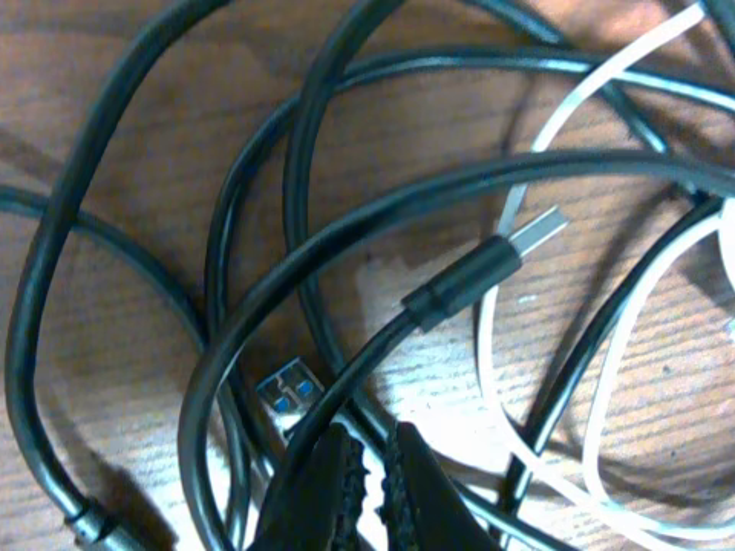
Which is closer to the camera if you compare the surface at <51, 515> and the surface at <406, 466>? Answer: surface at <406, 466>
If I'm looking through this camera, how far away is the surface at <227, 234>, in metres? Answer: 0.100
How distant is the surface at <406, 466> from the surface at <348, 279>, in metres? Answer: 0.045
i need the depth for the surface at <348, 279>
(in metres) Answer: 0.108
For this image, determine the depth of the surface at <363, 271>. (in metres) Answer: 0.108
